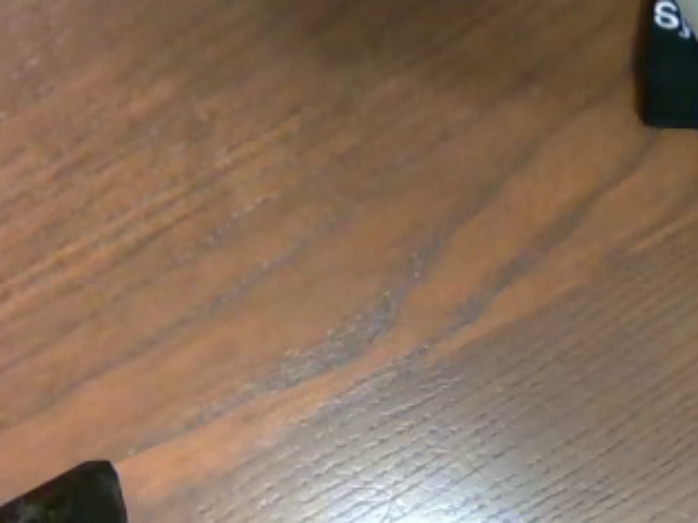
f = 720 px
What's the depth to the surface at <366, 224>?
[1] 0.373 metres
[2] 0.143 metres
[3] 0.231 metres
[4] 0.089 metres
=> 3
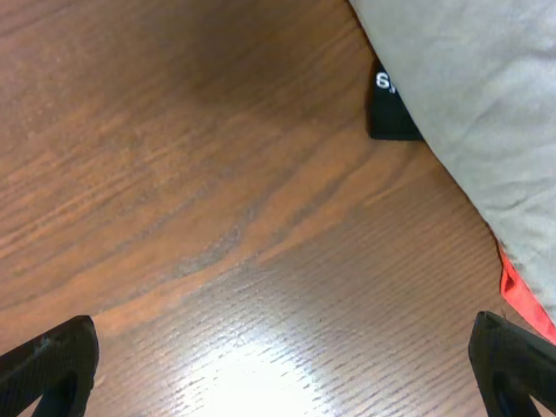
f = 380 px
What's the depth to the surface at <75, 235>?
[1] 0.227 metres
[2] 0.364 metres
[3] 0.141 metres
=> 1
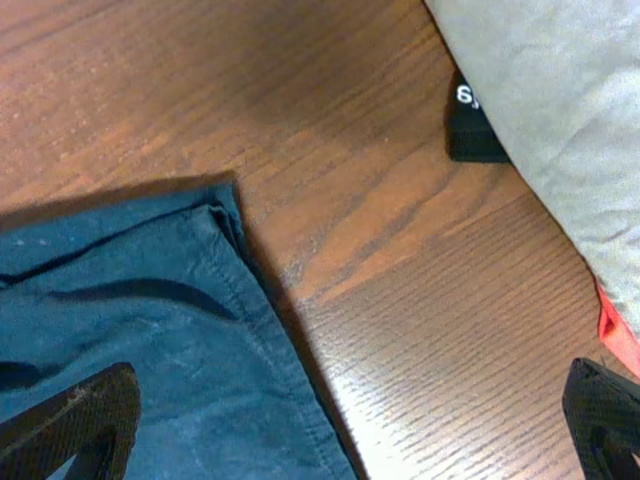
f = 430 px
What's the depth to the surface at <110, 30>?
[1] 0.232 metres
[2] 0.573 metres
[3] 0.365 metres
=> 1
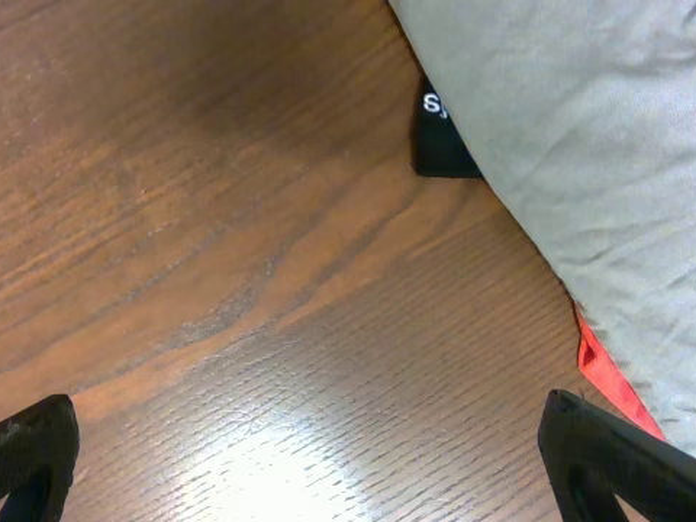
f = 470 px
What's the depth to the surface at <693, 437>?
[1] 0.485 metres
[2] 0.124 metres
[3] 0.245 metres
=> 3
